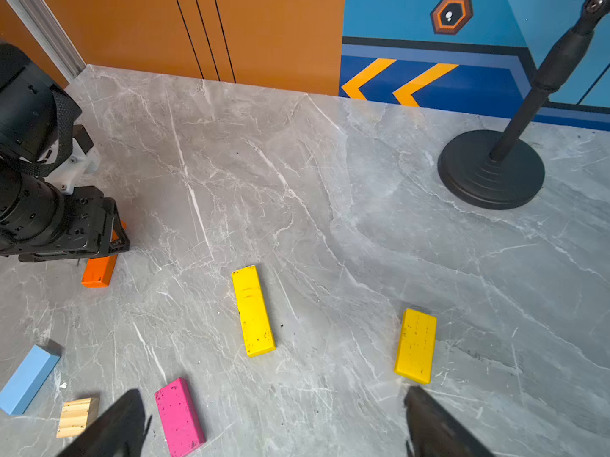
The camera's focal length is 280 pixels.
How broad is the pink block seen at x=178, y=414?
about 33 millimetres
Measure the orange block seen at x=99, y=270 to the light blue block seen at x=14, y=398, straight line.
about 145 millimetres
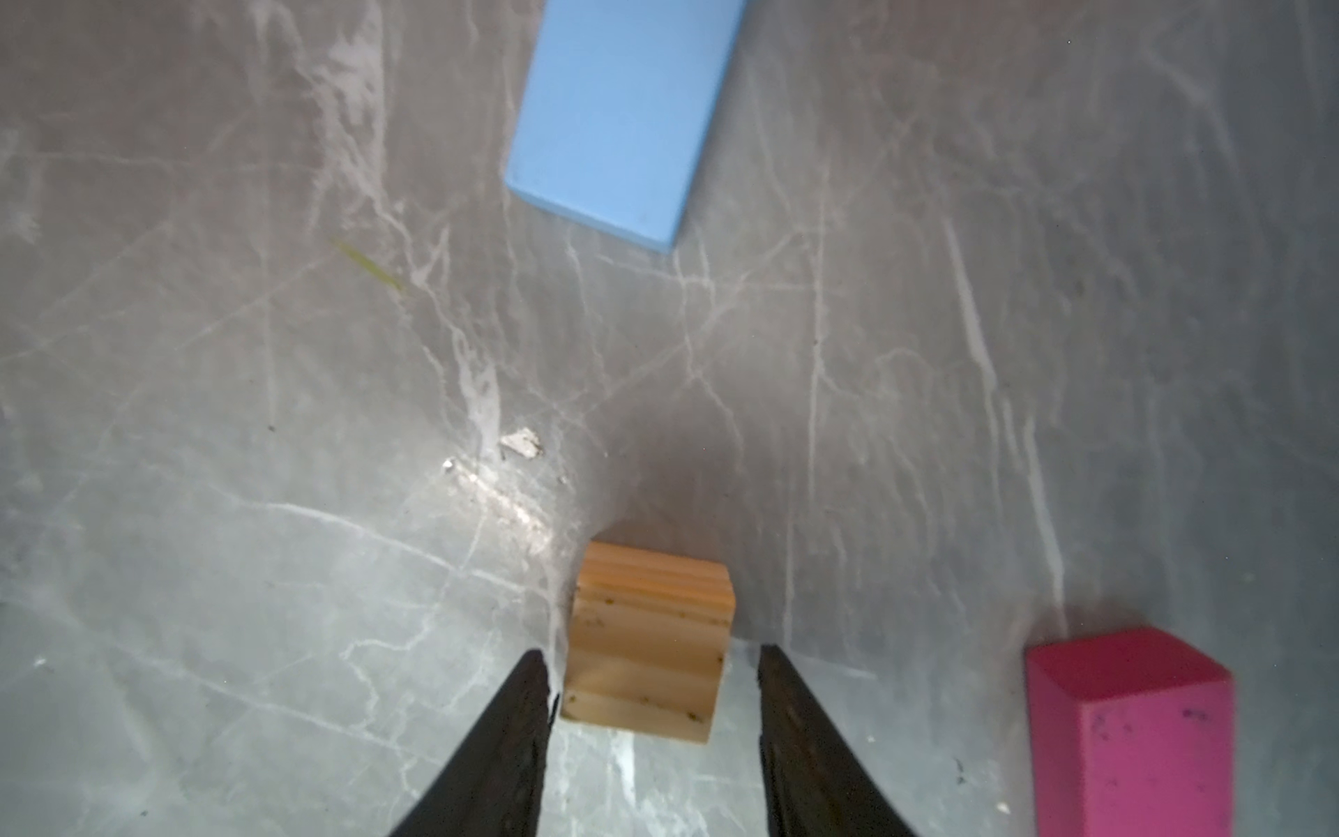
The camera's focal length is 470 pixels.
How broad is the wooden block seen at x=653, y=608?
about 30 millimetres
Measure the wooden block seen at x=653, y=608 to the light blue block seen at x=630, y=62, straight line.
about 85 millimetres
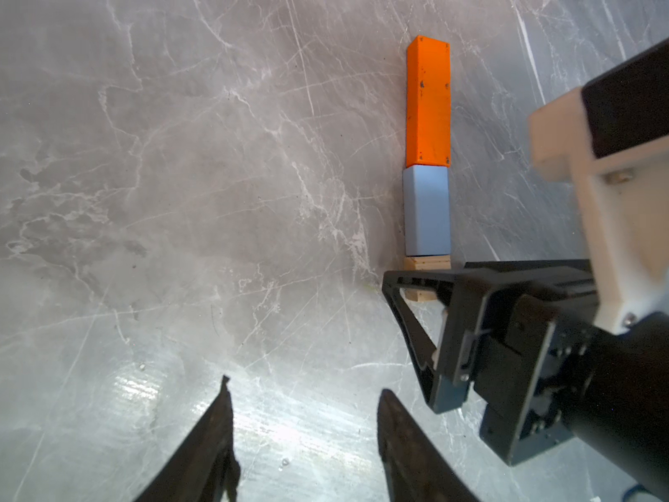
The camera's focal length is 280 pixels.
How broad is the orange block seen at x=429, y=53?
about 32 millimetres
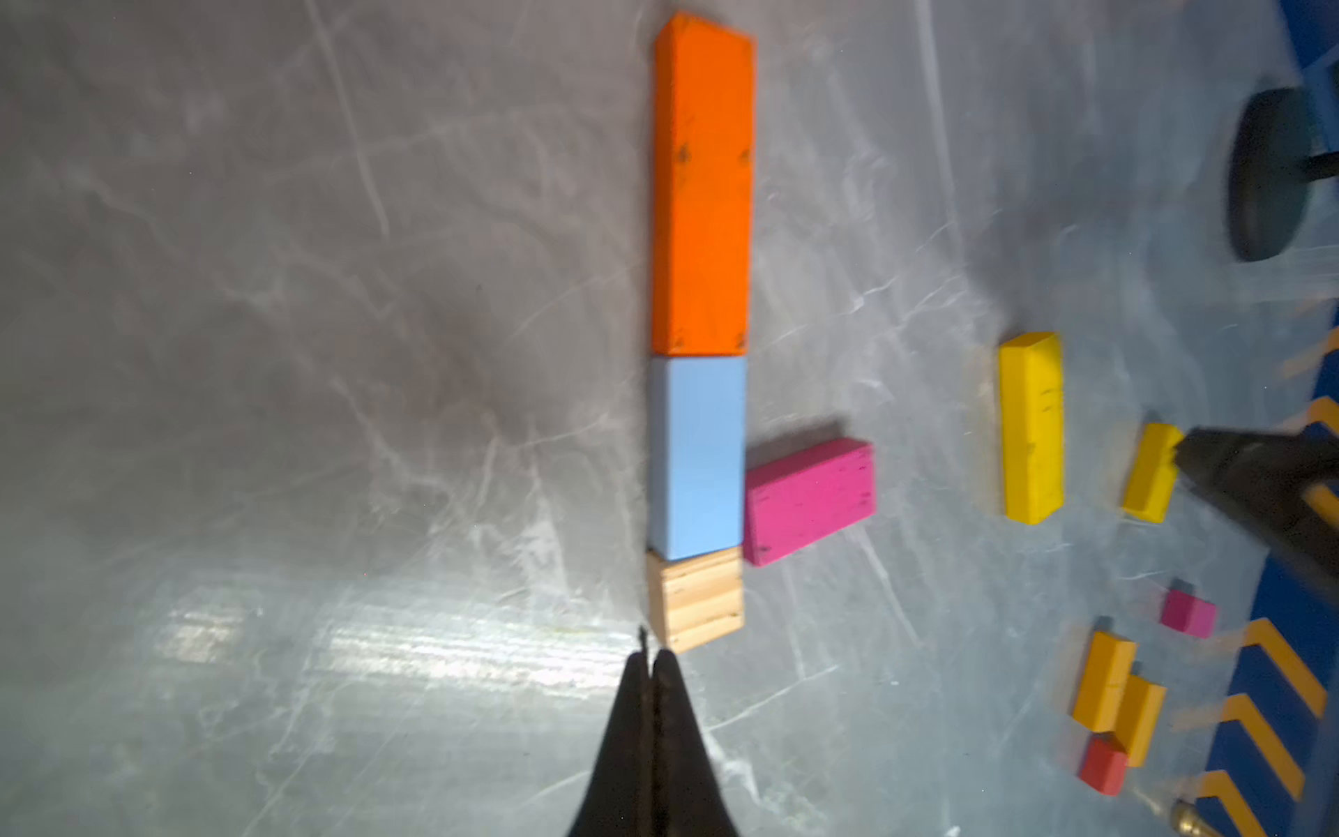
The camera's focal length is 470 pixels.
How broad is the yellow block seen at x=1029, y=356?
about 32 millimetres
